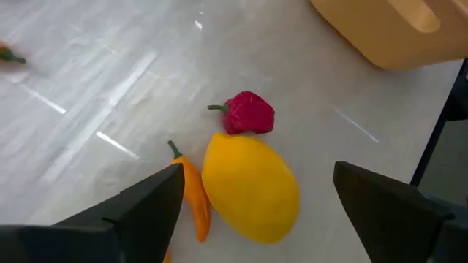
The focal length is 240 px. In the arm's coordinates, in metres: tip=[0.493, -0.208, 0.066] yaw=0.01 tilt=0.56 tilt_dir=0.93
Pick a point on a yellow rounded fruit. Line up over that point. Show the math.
Yellow rounded fruit: at (247, 176)
Going straight down, the gripper lands at: (249, 173)
Gap right in the image: about -0.001 m
Gap up in the image: about -0.002 m
Image right, in the arm's axes = (cos(yaw), sin(yaw)) = (cos(0.01), sin(0.01)) = (1.000, 0.010)
Image up, in the arm's axes = (-sin(yaw), cos(yaw)) = (-0.010, 1.000)
Move = gap right * image right + gap up * image up = -0.001 * (1.000, 0.010) + (-0.002) * (-0.010, 1.000) = (-0.001, -0.002) m
Target = tip + move = (0.493, -0.208) + (-0.001, -0.002) = (0.492, -0.210) m
Length of the move = sqrt((-0.001)^2 + (-0.002)^2) = 0.002 m
Lined up before the move (within 0.02 m)? 0.002 < 0.02, so yes
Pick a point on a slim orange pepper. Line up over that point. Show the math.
Slim orange pepper: at (195, 196)
Going straight down, the gripper lands at: (249, 173)
Gap right in the image: about -0.021 m
Gap up in the image: about -0.016 m
Image right, in the arm's axes = (cos(yaw), sin(yaw)) = (cos(0.01), sin(0.01)) = (1.000, 0.010)
Image up, in the arm's axes = (-sin(yaw), cos(yaw)) = (-0.010, 1.000)
Move = gap right * image right + gap up * image up = -0.021 * (1.000, 0.010) + (-0.016) * (-0.010, 1.000) = (-0.021, -0.016) m
Target = tip + move = (0.493, -0.208) + (-0.021, -0.016) = (0.472, -0.224) m
Length of the move = sqrt((-0.021)^2 + (-0.016)^2) = 0.026 m
Lined up before the move (within 0.02 m)? 0.026 >= 0.02, so no
